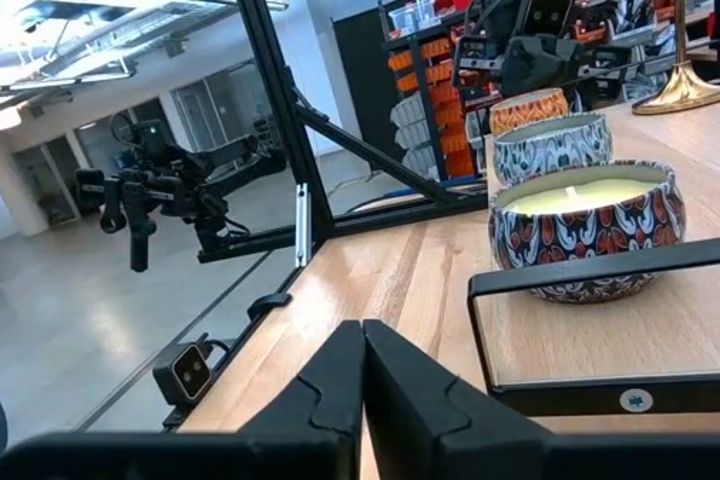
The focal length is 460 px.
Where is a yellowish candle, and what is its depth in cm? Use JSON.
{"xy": [599, 192], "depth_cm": 16.1}
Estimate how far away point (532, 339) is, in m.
0.149
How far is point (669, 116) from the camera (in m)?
0.351
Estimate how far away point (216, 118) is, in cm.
568.4
